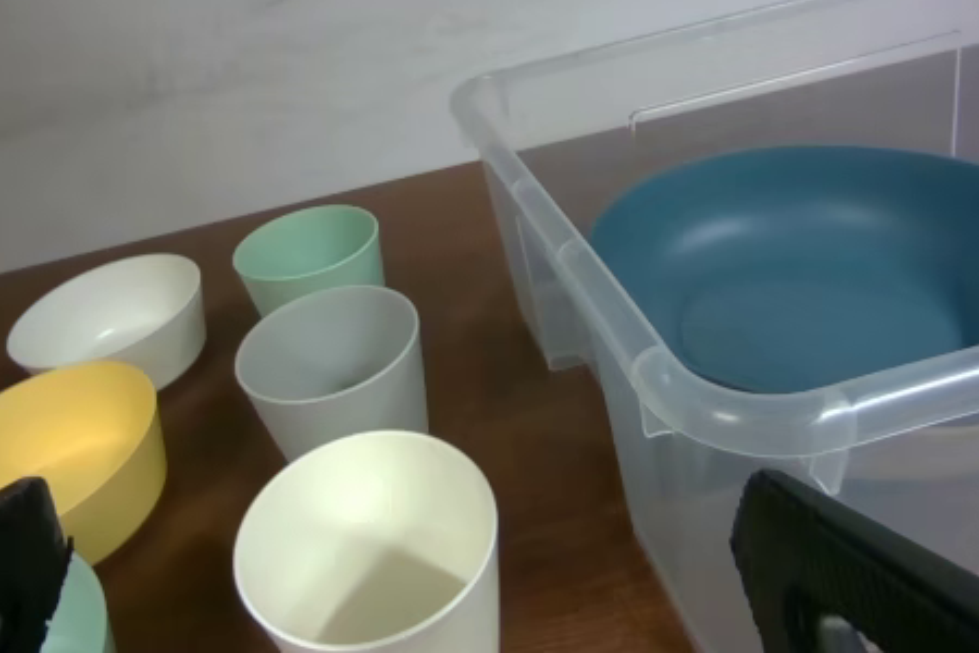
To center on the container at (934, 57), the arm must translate right.
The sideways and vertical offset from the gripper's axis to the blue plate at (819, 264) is 8 inches to the right and 3 inches down.
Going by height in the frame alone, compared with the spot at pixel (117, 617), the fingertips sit higher.
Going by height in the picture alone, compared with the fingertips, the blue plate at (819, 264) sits higher.
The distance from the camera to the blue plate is 14 inches.
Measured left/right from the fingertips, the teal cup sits 2 inches to the left.
